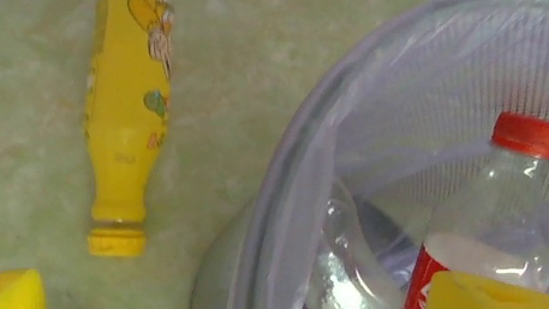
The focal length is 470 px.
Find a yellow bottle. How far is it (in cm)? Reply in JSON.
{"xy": [129, 81], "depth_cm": 36.1}
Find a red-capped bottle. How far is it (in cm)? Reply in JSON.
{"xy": [484, 231], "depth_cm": 24.3}
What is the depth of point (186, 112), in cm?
43.4
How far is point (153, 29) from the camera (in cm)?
37.6
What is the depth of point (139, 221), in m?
0.359
